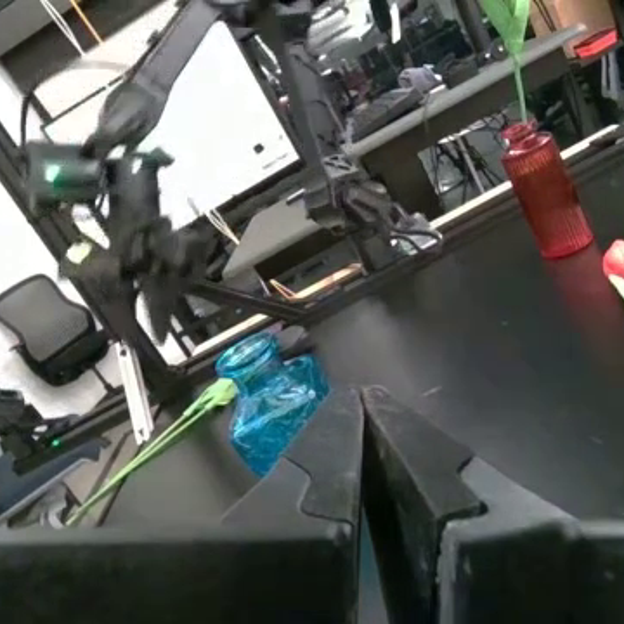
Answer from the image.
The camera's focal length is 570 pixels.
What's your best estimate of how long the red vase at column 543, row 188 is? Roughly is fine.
0.14 m
